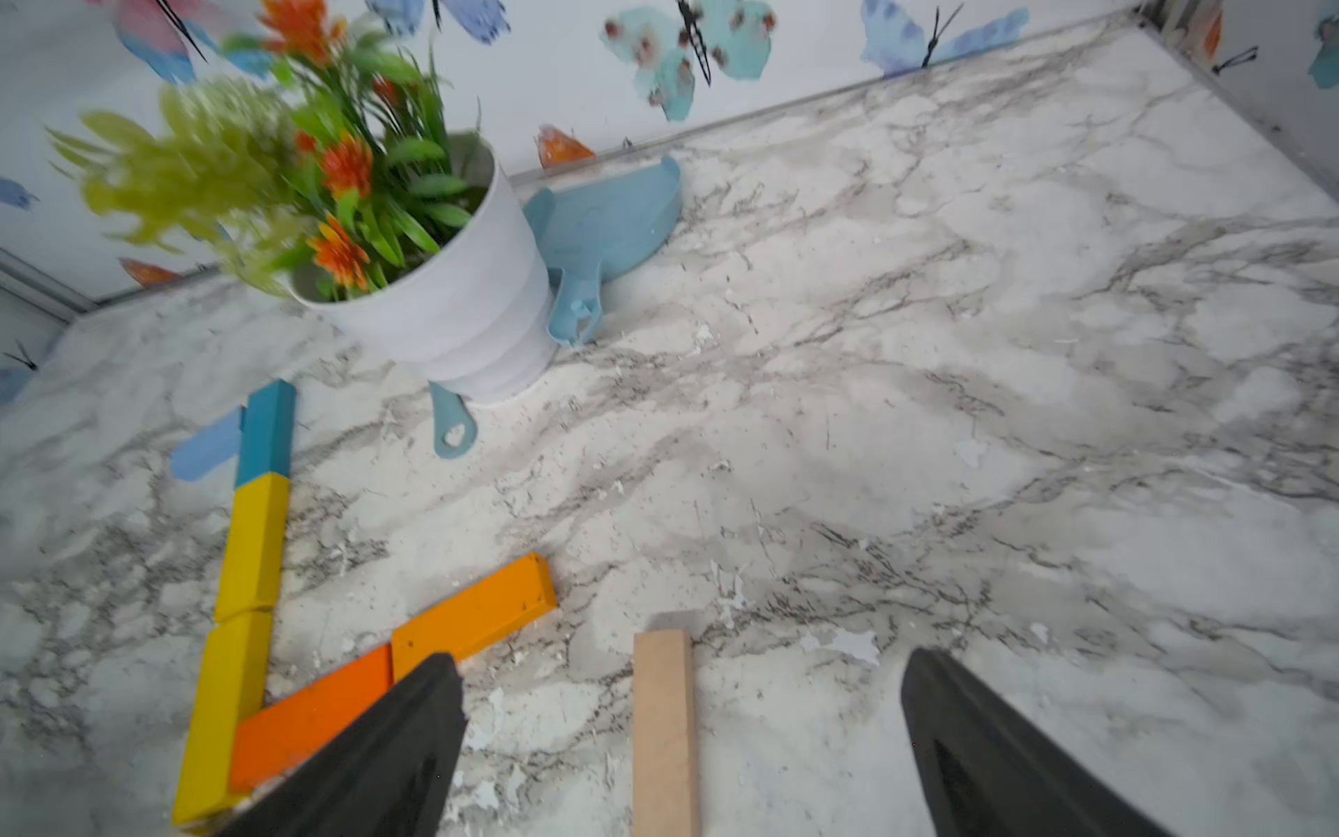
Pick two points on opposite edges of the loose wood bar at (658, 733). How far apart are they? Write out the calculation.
Actual size ≈ 2.8 cm
Opposite edges: (632, 733), (697, 733)
Size in the image = 697 − 632 = 65 px
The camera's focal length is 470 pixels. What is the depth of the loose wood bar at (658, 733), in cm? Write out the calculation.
Distance = focal length × actual size / size in the image = 470 × 2.8 / 65 = 20.2 cm
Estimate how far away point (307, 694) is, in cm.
24.7
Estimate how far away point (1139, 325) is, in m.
0.24
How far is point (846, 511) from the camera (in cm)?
23.6
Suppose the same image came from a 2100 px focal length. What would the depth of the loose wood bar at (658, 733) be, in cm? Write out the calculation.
Distance = focal length × actual size / size in the image = 2100 × 2.8 / 65 = 90.5 cm
